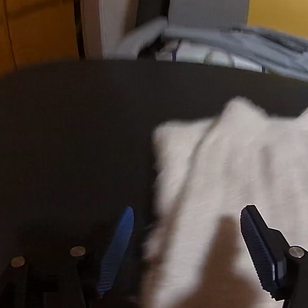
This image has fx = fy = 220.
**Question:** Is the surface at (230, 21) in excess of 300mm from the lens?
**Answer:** yes

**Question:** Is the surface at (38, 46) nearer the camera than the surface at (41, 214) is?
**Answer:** no

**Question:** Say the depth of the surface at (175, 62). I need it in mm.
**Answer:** 446mm

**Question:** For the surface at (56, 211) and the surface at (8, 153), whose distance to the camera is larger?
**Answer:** the surface at (8, 153)

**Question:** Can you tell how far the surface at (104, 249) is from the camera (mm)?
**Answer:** 82mm

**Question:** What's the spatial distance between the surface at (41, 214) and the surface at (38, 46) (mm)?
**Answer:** 923mm

